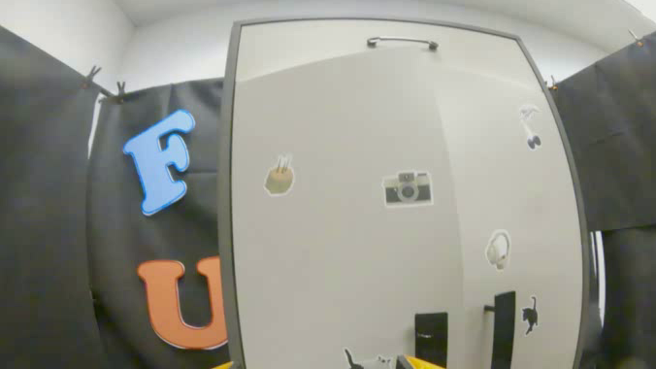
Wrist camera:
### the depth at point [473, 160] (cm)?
35 cm.

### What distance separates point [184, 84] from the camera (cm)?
Close to 96 cm.

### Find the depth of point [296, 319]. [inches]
Approximately 12 in.

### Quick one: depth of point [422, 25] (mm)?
Somewhere near 441 mm.

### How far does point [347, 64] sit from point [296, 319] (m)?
It comes to 0.37 m.

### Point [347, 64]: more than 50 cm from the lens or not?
No

